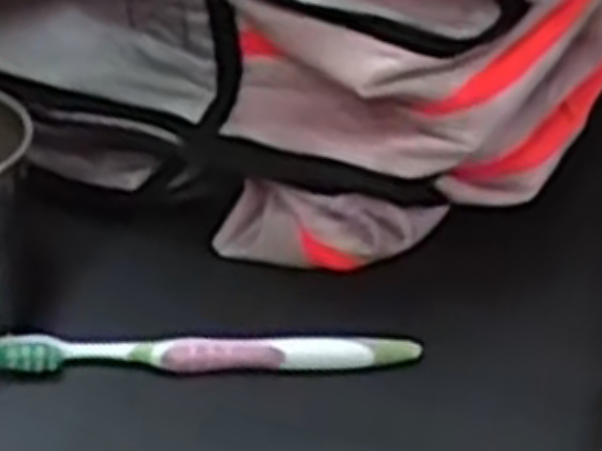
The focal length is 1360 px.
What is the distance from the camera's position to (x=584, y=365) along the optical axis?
25.71 inches

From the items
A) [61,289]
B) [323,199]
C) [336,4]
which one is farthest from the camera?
[61,289]

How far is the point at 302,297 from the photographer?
668 millimetres

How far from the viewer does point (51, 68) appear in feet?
2.21

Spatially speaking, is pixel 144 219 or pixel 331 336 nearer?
pixel 331 336

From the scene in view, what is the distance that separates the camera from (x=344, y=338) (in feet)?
1.95

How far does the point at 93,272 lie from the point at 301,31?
0.18 meters

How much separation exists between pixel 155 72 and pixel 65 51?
4.9 centimetres

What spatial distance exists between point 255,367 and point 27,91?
0.636 ft

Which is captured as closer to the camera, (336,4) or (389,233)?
(336,4)

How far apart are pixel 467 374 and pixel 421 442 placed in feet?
0.18

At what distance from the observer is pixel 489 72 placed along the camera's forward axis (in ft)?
1.92

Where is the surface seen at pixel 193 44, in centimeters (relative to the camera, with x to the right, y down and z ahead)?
(-5.0, -8.4, 63.0)

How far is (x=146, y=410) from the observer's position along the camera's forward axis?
562 millimetres

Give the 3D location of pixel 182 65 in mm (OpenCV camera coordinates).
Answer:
(-56, -76, 643)

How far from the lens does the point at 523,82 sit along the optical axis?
0.60m

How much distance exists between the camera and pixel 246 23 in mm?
598

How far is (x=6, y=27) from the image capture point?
66.2 centimetres

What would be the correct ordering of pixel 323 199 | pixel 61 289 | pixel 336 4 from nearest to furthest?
pixel 336 4 → pixel 323 199 → pixel 61 289

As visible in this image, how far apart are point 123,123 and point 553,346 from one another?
234 mm

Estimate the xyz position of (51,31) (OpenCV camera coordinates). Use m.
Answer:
(-0.122, -0.095, 0.659)

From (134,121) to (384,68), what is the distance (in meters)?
0.14

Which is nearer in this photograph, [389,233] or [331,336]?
[331,336]
